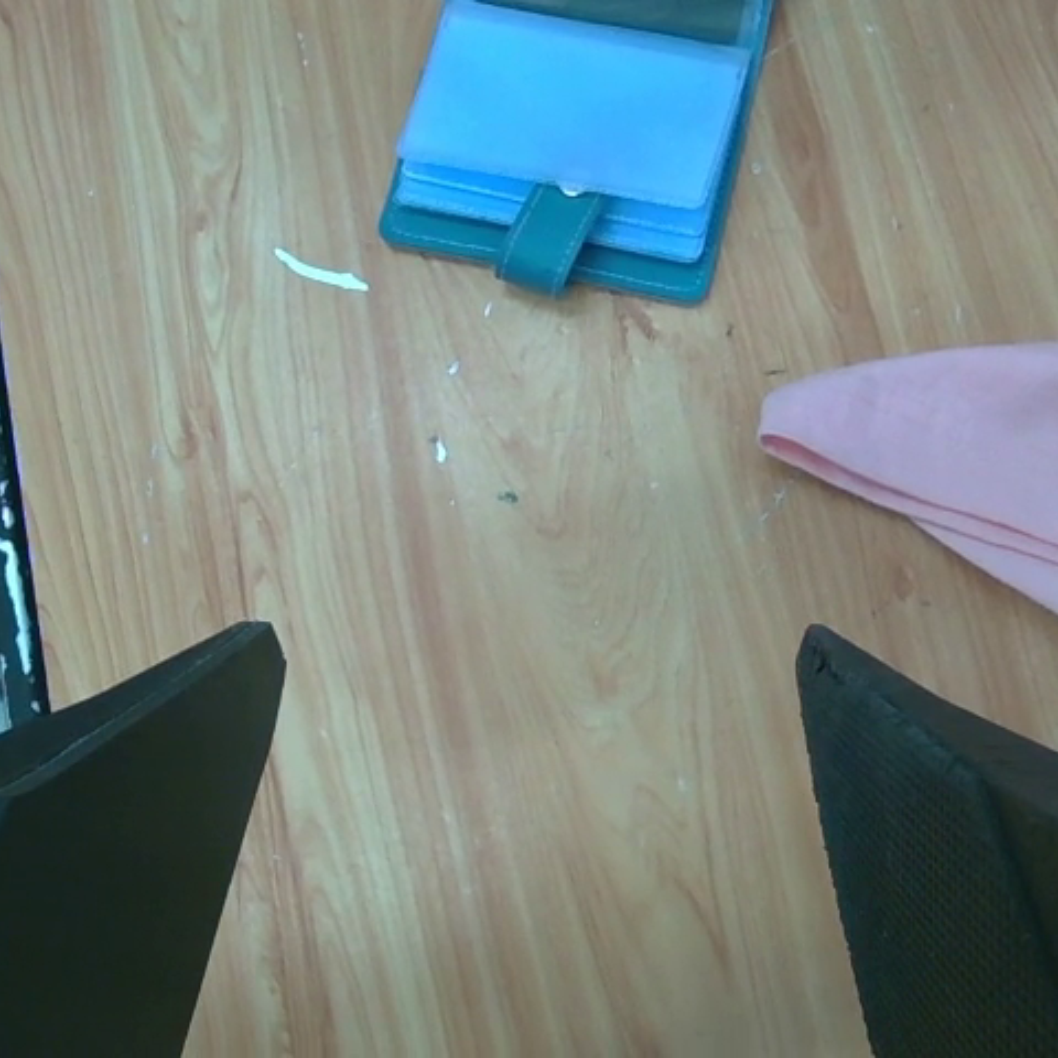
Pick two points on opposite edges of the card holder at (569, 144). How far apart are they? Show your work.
Real size ≈ 9.9 cm
Opposite edges: (417, 94), (736, 163)
Size in the image = √((736 - 417)² + (163 - 94)²) = 326 px
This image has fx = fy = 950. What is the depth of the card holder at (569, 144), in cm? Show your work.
Distance from the camera = focal length · real size / size in the image = 950 · 9.9 / 326 = 28.8 cm
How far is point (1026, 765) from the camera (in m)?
0.090
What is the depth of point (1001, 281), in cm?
27.8
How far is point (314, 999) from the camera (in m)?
0.275
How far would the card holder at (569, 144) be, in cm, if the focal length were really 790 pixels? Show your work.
Distance from the camera = focal length · real size / size in the image = 790 · 9.9 / 326 = 24.0 cm
